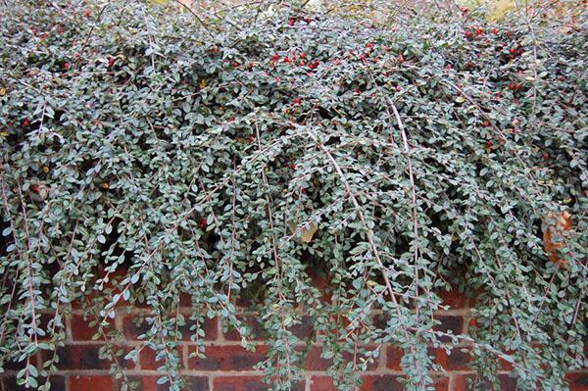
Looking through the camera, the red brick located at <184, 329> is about 166.8 cm away.
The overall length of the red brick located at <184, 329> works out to 21.5 cm.
